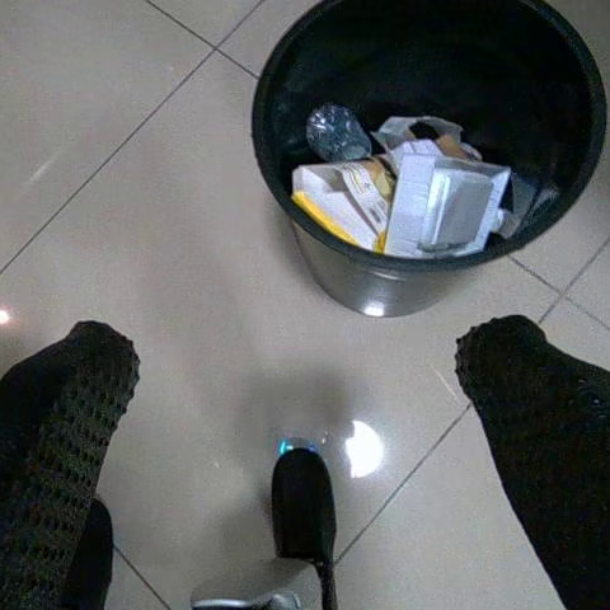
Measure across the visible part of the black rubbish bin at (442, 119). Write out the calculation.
Physical size ≈ 24.4 cm
Opposite edges: (278, 202), (586, 48)
Size in the image = √((586 − 278)² + (202 − 48)²) = 344 px
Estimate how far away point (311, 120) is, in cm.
48.4
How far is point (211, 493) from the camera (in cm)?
59.8
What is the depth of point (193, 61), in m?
0.729
